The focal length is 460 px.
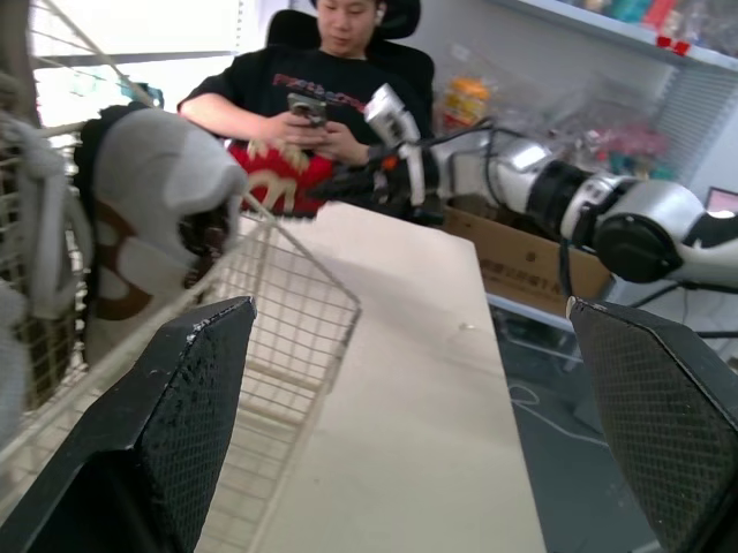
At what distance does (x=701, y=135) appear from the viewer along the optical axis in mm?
1316

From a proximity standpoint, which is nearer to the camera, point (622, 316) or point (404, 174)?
point (622, 316)

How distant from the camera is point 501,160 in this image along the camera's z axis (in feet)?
1.41

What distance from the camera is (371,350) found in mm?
417

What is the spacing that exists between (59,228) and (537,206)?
370mm

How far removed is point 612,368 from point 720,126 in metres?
1.56

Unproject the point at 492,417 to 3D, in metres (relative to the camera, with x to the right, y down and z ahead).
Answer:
(0.104, 0.122, 0.389)

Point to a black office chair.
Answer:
(405, 17)

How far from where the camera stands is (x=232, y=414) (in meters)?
0.09

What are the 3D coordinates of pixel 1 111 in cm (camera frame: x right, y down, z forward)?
(-12.7, -5.7, 15.4)

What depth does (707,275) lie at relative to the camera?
33.4 centimetres

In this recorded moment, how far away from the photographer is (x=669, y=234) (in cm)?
33.8

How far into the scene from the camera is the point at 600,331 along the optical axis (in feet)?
0.29

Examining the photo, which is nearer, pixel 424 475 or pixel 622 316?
pixel 622 316

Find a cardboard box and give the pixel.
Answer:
(519, 264)

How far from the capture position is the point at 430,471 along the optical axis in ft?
1.05

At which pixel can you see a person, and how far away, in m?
(334, 86), 1.092 m

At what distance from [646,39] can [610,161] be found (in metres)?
0.37

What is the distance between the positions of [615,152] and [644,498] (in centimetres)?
160.2

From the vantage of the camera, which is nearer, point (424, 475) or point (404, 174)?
point (424, 475)
